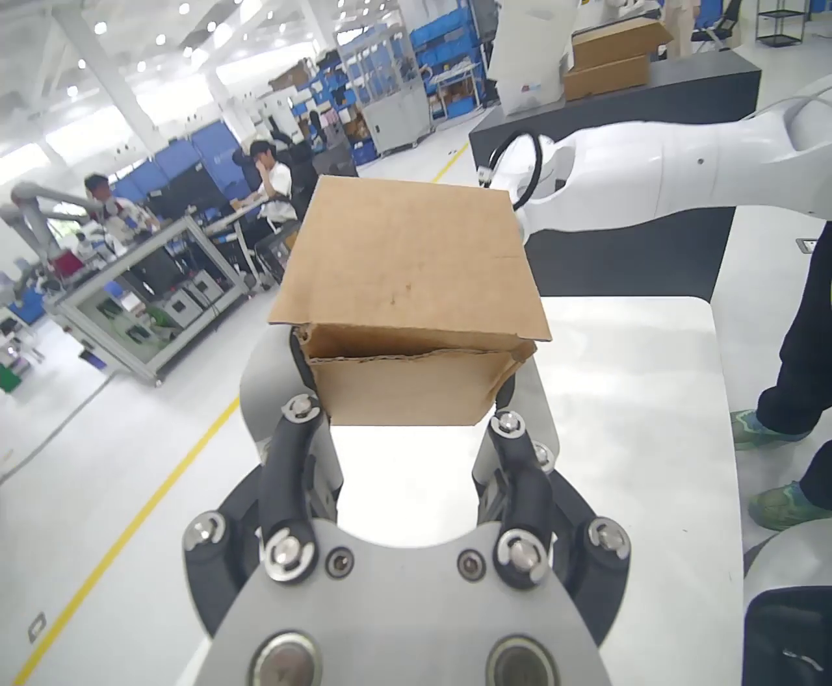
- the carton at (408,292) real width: 3.3 inches
